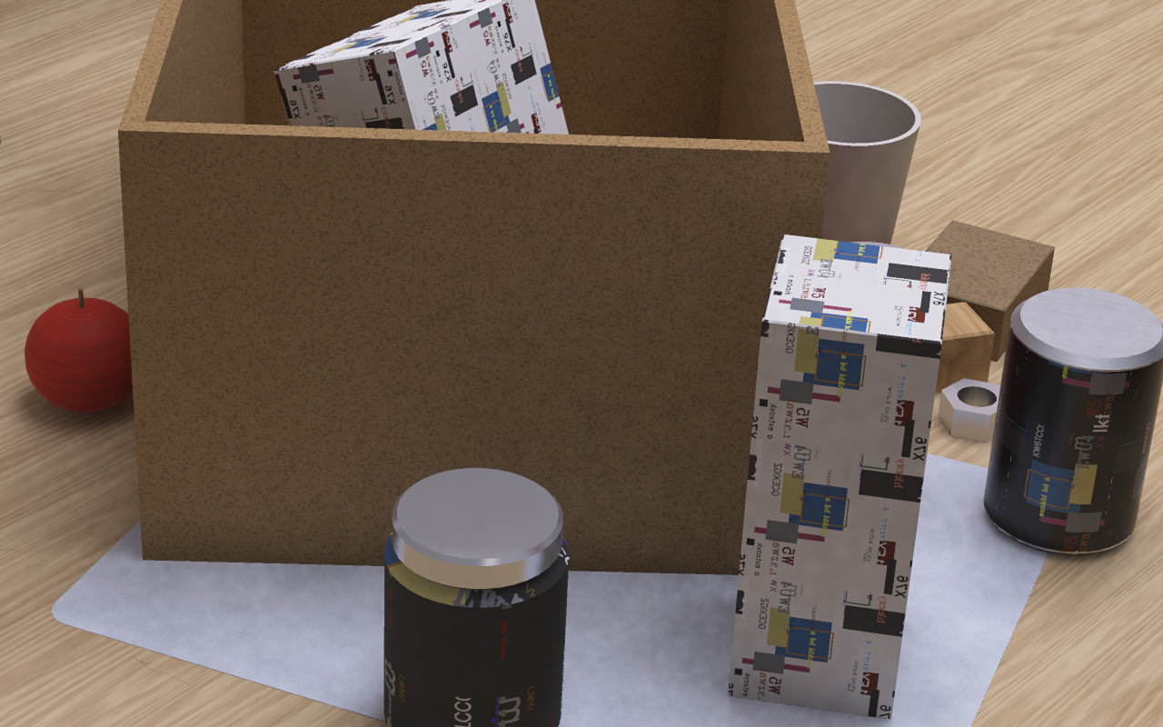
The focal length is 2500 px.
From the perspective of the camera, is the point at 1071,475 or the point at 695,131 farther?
the point at 695,131

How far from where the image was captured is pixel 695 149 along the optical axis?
1057 mm

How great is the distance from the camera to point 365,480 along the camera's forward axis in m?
1.140

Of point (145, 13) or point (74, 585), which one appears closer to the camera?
point (74, 585)

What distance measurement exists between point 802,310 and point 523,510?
5.48 inches

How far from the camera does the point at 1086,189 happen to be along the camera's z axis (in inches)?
60.56

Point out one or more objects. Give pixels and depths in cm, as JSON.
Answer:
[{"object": "jar", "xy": [475, 602], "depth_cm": 99.3}, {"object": "box", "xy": [836, 473], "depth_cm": 102.4}]

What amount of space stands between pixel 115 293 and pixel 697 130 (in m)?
0.356

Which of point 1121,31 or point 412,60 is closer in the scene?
point 412,60

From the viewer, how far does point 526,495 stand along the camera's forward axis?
102.7 centimetres

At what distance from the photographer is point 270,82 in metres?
1.463

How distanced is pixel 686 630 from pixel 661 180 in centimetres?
21.0

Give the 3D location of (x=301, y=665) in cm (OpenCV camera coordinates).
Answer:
(-12.3, 13.3, 109.7)

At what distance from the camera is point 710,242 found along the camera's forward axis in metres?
1.080

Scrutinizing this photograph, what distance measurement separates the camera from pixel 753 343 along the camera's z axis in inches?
43.55

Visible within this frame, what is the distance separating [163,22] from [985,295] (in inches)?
18.57

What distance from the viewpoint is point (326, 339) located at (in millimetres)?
1102

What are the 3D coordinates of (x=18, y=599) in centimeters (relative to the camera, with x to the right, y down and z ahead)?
(-25.5, 10.7, 113.1)
